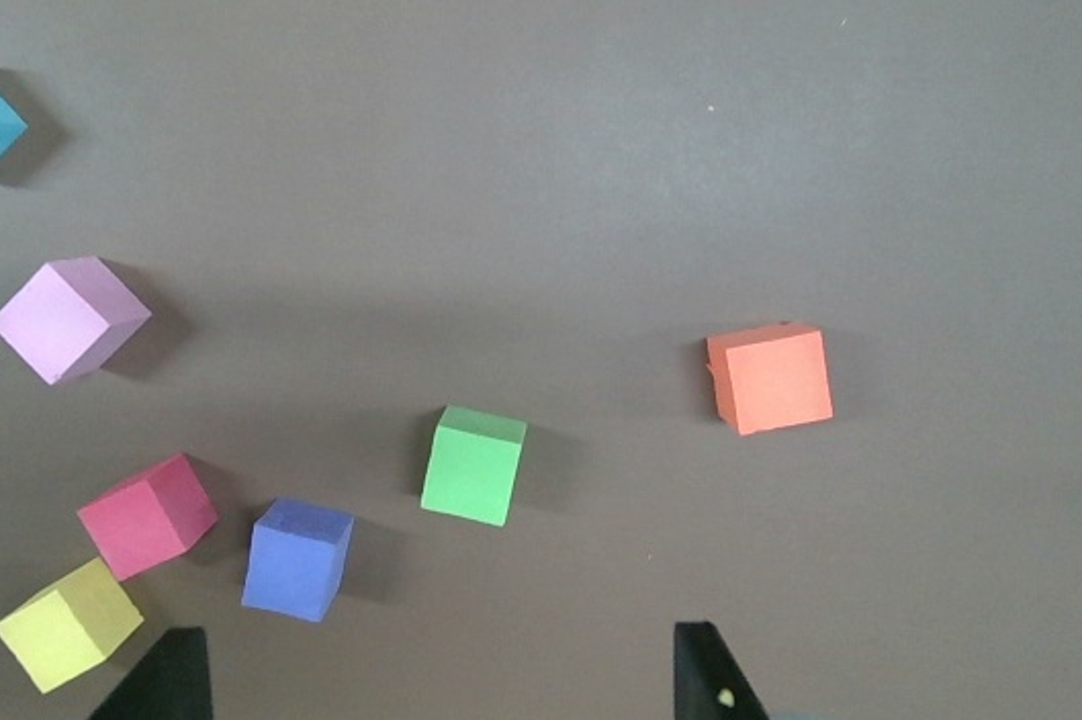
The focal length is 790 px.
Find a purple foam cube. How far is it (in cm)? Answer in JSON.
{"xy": [74, 313], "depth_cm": 53.1}
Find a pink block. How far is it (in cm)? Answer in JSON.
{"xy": [156, 512], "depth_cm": 54.9}
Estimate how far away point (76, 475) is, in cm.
61.3
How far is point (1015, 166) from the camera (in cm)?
53.3
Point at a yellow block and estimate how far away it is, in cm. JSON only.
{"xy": [66, 631], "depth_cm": 56.9}
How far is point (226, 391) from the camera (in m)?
0.596
